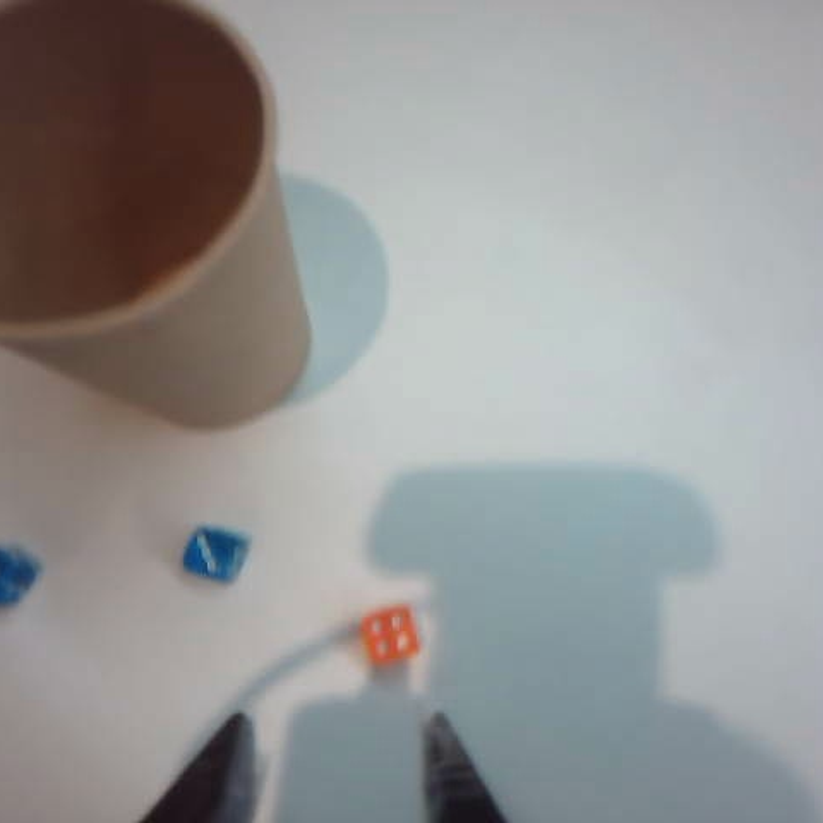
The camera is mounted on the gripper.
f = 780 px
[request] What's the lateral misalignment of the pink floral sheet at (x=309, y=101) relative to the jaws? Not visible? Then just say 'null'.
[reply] null
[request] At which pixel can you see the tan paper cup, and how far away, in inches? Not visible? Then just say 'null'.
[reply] (x=95, y=223), 7.7 inches
